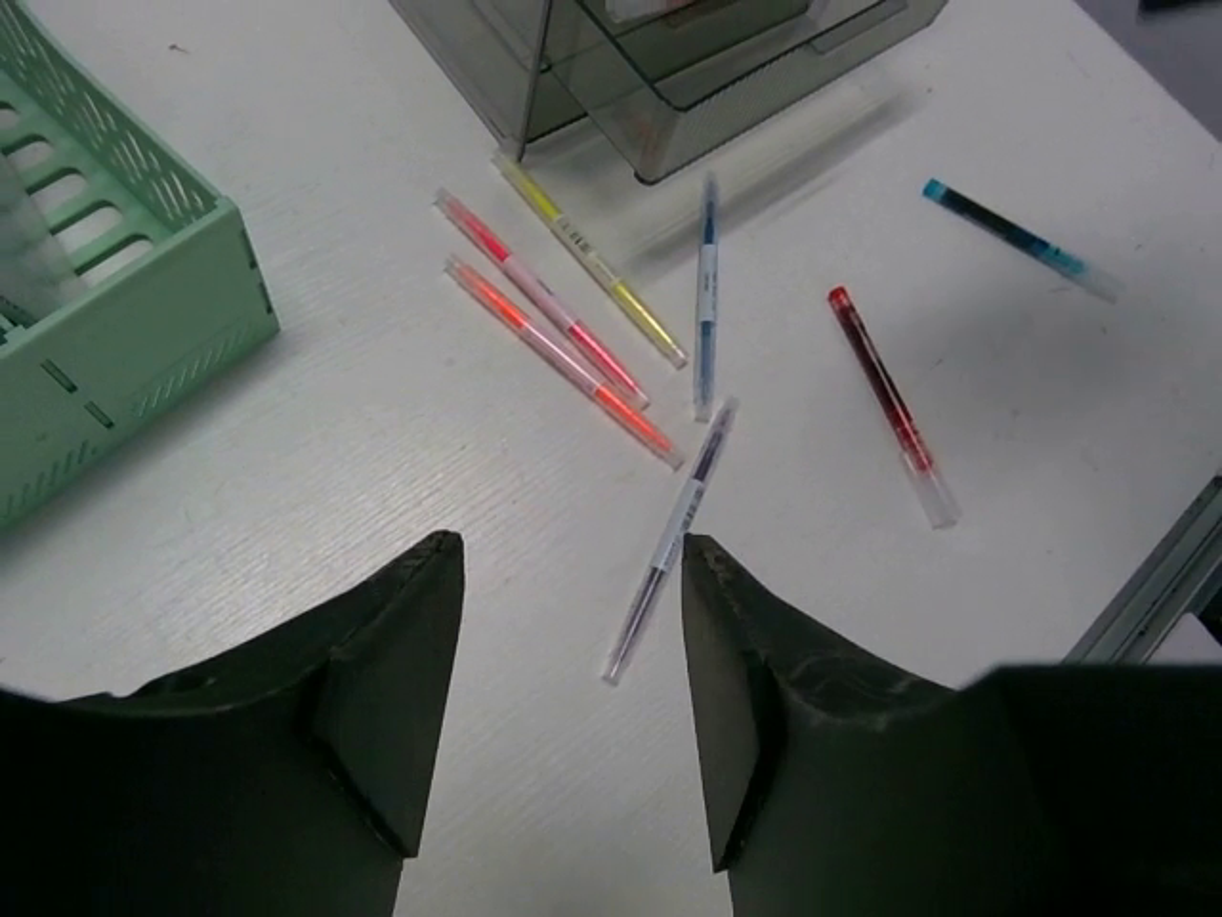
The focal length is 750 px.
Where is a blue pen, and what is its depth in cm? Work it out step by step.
Pixel: (1028, 243)
Edges: (926, 184), (1117, 293)
Span in pixels = √((1117 - 926)² + (293 - 184)²) = 220 px
Actual span ≈ 14.5 cm
Distance = focal length × actual span / span in pixels = 750 × 14.5 / 220 = 49.4 cm
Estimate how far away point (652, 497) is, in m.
0.362
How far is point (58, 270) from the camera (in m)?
0.325
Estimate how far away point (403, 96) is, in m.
0.407
